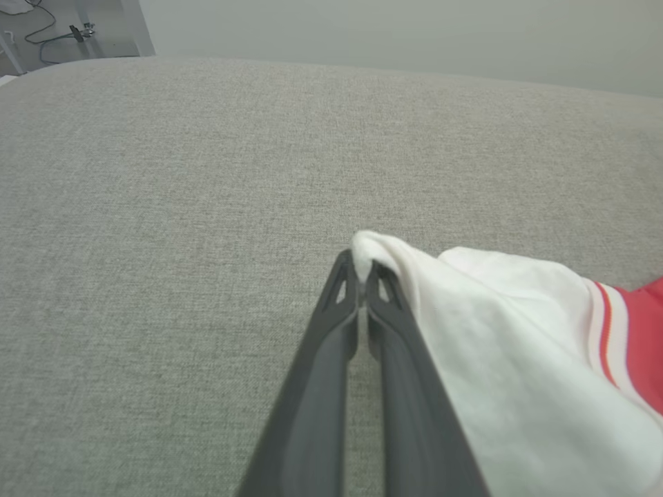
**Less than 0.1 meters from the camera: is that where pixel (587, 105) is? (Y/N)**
N

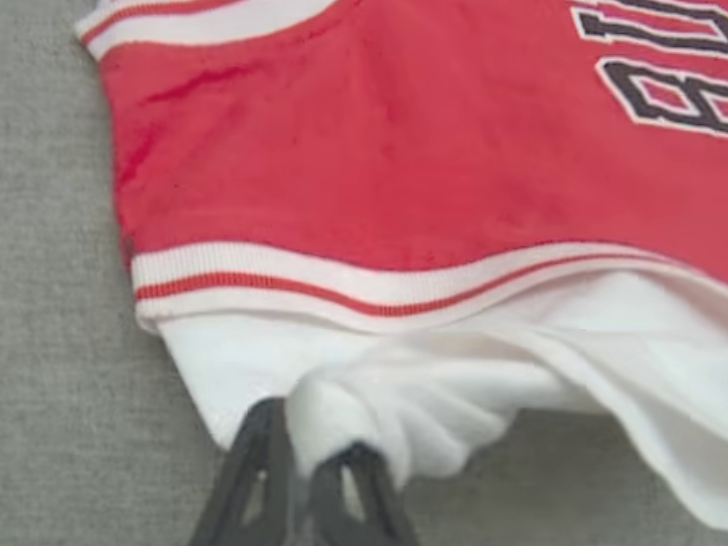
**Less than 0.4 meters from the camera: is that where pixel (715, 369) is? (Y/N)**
Y

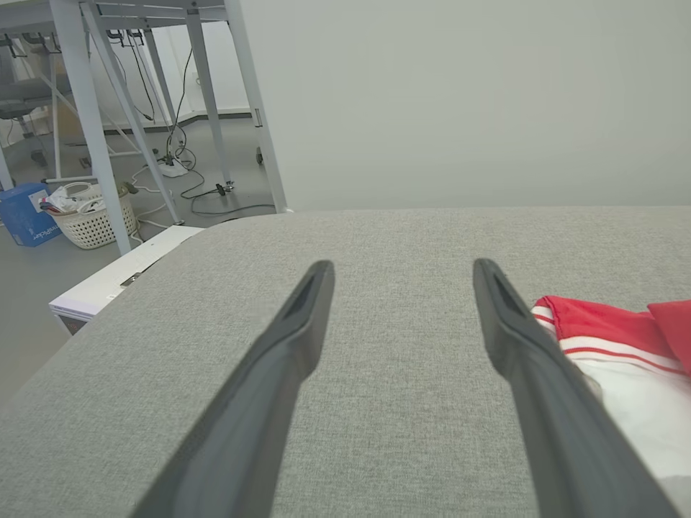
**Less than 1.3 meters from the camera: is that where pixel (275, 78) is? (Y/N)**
Y

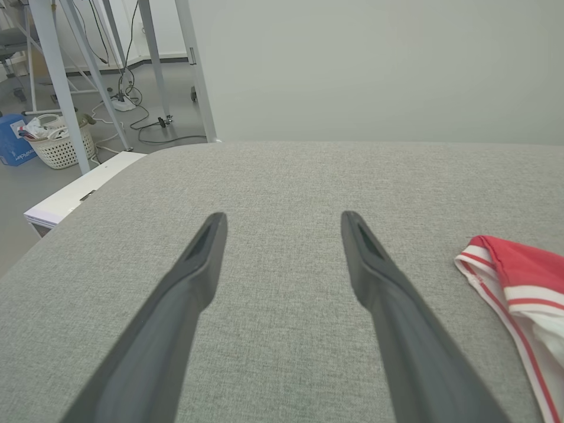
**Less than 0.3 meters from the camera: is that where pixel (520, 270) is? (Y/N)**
Y

